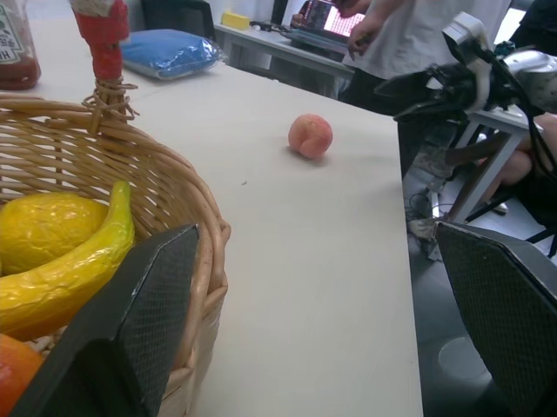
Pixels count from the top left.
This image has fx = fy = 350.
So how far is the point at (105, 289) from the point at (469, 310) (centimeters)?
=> 8.2 centimeters or so.
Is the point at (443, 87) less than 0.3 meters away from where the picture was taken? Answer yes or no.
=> no
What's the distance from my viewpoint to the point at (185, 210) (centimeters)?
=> The point at (185, 210) sits about 17.6 centimeters away.
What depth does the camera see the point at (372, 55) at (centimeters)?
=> About 104.6 centimeters from the camera.
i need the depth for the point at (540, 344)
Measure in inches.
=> Somewhere near 2.5 inches.
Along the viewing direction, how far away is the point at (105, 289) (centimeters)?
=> It's 6.5 centimeters away.
